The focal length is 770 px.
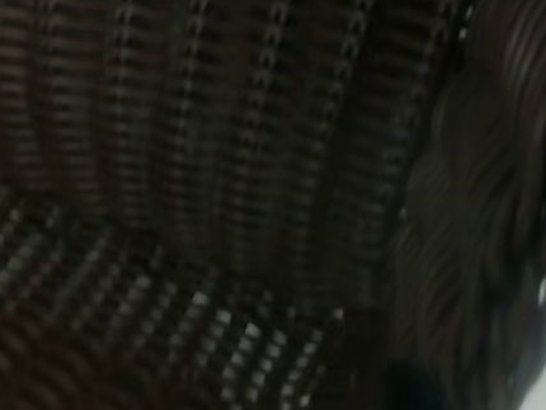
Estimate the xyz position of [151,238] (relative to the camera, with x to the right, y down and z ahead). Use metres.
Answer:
(-0.041, 0.011, 0.259)

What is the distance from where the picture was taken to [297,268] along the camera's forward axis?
24.1 cm

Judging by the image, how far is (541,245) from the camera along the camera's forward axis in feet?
0.390

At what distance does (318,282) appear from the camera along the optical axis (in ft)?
0.782

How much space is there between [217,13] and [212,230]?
0.070m

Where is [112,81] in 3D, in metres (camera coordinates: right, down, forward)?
(-0.051, -0.039, 0.245)

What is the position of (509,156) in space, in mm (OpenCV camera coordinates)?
(38, -8, 125)

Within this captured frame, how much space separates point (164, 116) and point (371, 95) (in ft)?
0.226

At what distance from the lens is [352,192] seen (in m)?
0.224

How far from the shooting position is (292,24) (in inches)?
8.31

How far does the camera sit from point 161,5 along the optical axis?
226 mm

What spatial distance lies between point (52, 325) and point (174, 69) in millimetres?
84

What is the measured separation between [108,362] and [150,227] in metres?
0.056

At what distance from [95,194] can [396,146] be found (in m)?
0.109

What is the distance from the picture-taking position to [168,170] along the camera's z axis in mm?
250

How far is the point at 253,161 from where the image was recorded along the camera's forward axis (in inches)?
9.25

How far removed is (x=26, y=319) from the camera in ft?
0.741

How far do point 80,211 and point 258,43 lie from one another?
9.2 centimetres
